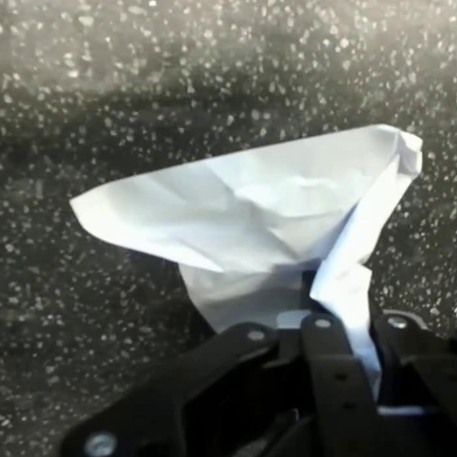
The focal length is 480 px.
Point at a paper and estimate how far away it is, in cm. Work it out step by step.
Pixel: (260, 214)
Edges: (85, 193), (372, 252)
Apparent span = √((372 - 85)² + (252 - 193)²) = 293 px
Real span ≈ 9.4 cm
Depth = focal length × real span / apparent span = 480 × 9.4 / 293 = 15.4 cm
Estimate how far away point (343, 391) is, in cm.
9.2
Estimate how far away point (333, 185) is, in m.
0.155
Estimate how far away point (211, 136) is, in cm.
15.5
